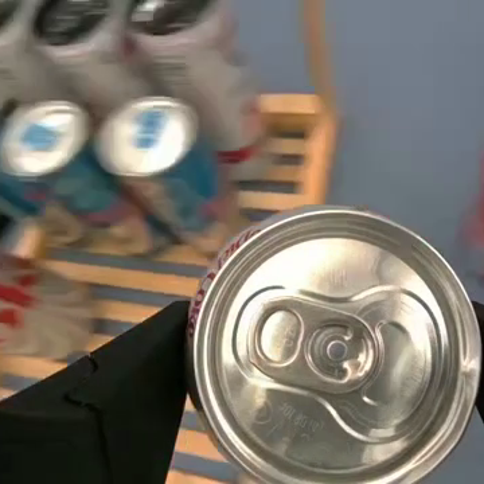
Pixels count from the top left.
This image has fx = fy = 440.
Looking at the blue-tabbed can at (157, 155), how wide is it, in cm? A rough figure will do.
5 cm
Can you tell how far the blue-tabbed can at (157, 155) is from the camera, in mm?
245 mm
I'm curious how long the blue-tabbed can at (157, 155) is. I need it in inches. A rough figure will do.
4 in
